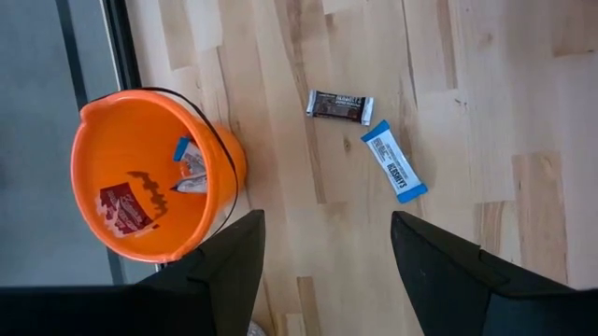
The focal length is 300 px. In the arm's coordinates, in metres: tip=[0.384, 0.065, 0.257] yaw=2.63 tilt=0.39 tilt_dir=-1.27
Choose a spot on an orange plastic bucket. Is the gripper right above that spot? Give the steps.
Orange plastic bucket: at (150, 220)
Where the gripper would land: (374, 170)
Gap right in the picture ≈ -0.248 m
Gap up in the picture ≈ -0.058 m
Picture right, in the arm's axes = (cos(yaw), sin(yaw)) = (cos(2.63), sin(2.63)) = (-0.872, 0.490)
Picture up, in the arm's axes = (-sin(yaw), cos(yaw)) = (-0.490, -0.872)
Move = gap right · picture right + gap up · picture up = -0.248 · (-0.872, 0.490) + (-0.058) · (-0.490, -0.872) = (0.245, -0.071) m
Target = tip + move = (0.384, 0.065) + (0.245, -0.071) = (0.629, -0.006) m
Length of the move = √(0.245² + (-0.071)²) = 0.255 m
Lined up (within 0.02 m)? 0.255 ≥ 0.02, so no
